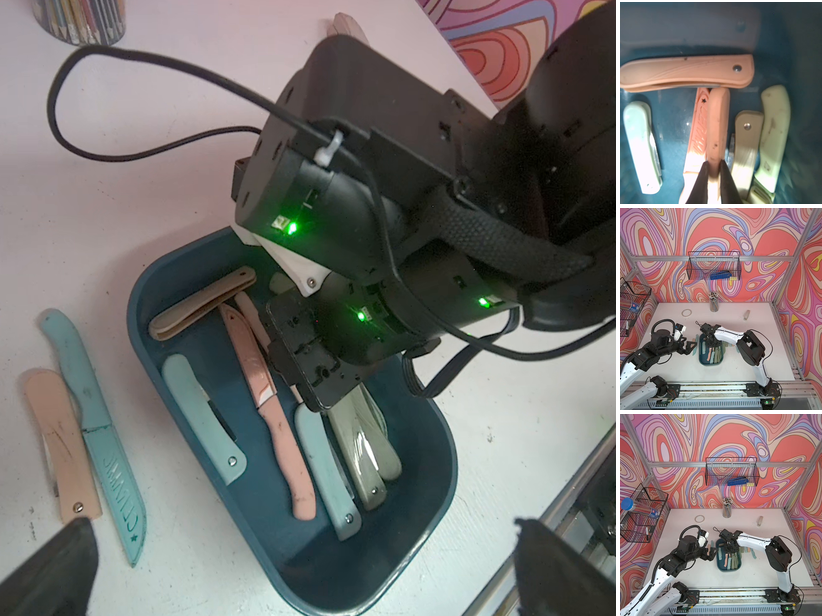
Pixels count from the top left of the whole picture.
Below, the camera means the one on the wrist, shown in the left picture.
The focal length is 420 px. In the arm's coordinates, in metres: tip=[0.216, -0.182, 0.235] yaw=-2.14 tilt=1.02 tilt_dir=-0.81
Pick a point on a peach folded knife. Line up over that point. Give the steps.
Peach folded knife: at (205, 302)
Where the gripper would land: (176, 547)
Error right in the picture ≈ -0.001 m
Error up in the picture ≈ 0.157 m
Picture right, in the arm's axes = (cos(yaw), sin(yaw)) = (cos(-2.14), sin(-2.14)) = (-0.539, -0.842)
Picture up, in the arm's axes = (-sin(yaw), cos(yaw)) = (0.842, -0.539)
Move = error right × picture right + error up × picture up = -0.001 × (-0.539, -0.842) + 0.157 × (0.842, -0.539) = (0.133, -0.084) m
Goal = tip + move = (0.216, -0.182) + (0.133, -0.084) = (0.349, -0.266) m
Length of the move = √(0.133² + (-0.084)²) = 0.157 m
Lined up to begin with (within 0.02 m)? 0.157 ≥ 0.02, so no
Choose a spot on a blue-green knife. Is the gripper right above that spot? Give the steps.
Blue-green knife: at (88, 404)
Where the gripper would land: (176, 547)
Error right in the picture ≈ -0.069 m
Error up in the picture ≈ 0.078 m
Picture right, in the arm's axes = (cos(yaw), sin(yaw)) = (cos(-2.14), sin(-2.14)) = (-0.539, -0.842)
Picture up, in the arm's axes = (-sin(yaw), cos(yaw)) = (0.842, -0.539)
Move = error right × picture right + error up × picture up = -0.069 × (-0.539, -0.842) + 0.078 × (0.842, -0.539) = (0.103, 0.016) m
Goal = tip + move = (0.216, -0.182) + (0.103, 0.016) = (0.319, -0.166) m
Length of the move = √(0.103² + 0.016²) = 0.104 m
Lined up (within 0.02 m)? 0.104 ≥ 0.02, so no
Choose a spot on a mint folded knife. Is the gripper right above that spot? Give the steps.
Mint folded knife: at (205, 418)
Where the gripper would land: (176, 547)
Error right in the picture ≈ 0.009 m
Error up in the picture ≈ 0.076 m
Picture right, in the arm's axes = (cos(yaw), sin(yaw)) = (cos(-2.14), sin(-2.14)) = (-0.539, -0.842)
Picture up, in the arm's axes = (-sin(yaw), cos(yaw)) = (0.842, -0.539)
Move = error right × picture right + error up × picture up = 0.009 × (-0.539, -0.842) + 0.076 × (0.842, -0.539) = (0.059, -0.049) m
Goal = tip + move = (0.216, -0.182) + (0.059, -0.049) = (0.275, -0.231) m
Length of the move = √(0.059² + (-0.049)²) = 0.077 m
Lined up (within 0.02 m)? 0.077 ≥ 0.02, so no
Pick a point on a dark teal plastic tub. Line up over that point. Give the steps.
Dark teal plastic tub: at (321, 562)
Where the gripper would land: (176, 547)
Error right in the picture ≈ 0.098 m
Error up in the picture ≈ -0.009 m
Picture right, in the arm's axes = (cos(yaw), sin(yaw)) = (cos(-2.14), sin(-2.14)) = (-0.539, -0.842)
Picture up, in the arm's axes = (-sin(yaw), cos(yaw)) = (0.842, -0.539)
Move = error right × picture right + error up × picture up = 0.098 × (-0.539, -0.842) + (-0.009) × (0.842, -0.539) = (-0.060, -0.078) m
Goal = tip + move = (0.216, -0.182) + (-0.060, -0.078) = (0.156, -0.260) m
Length of the move = √((-0.060)² + (-0.078)²) = 0.098 m
Lined up to begin with (within 0.02 m)? 0.098 ≥ 0.02, so no
